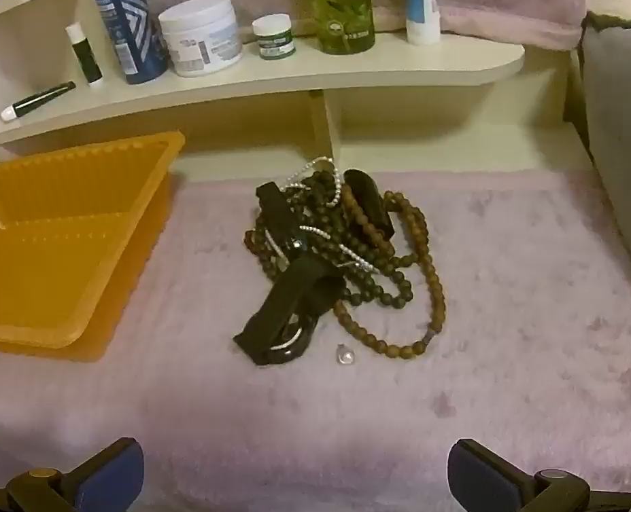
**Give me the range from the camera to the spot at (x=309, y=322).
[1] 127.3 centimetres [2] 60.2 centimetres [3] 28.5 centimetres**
3

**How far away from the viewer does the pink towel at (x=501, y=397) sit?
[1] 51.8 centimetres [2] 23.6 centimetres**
2

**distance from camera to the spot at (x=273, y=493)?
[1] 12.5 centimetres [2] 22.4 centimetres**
2

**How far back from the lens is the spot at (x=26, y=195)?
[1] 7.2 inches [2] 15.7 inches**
2

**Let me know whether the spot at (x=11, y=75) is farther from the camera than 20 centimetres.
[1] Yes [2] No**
1

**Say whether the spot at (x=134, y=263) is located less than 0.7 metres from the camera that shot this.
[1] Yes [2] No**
1

